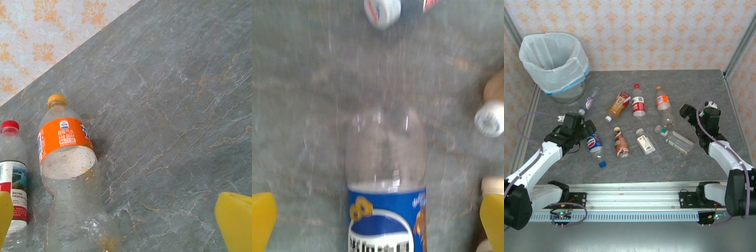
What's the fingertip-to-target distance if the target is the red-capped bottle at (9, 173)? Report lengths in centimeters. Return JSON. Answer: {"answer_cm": 26.7}
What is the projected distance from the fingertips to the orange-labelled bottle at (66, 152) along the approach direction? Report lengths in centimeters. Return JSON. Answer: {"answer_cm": 12.5}
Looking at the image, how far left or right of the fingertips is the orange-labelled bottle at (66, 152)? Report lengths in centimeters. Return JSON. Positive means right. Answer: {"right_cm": -5.3}
